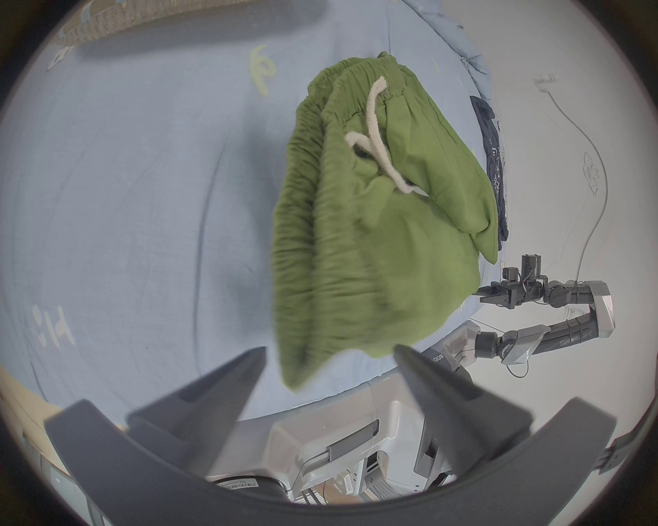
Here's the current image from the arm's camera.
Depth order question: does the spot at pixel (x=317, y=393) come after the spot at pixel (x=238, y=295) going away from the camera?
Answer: yes
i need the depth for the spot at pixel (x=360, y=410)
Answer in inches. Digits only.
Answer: 7.3
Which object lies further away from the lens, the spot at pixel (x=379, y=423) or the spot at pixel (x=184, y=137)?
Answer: spot at pixel (x=379, y=423)
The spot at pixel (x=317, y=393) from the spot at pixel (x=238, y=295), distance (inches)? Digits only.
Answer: 5.2
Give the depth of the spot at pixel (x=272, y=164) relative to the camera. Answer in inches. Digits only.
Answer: 4.1
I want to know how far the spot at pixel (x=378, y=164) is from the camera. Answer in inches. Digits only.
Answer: 4.7
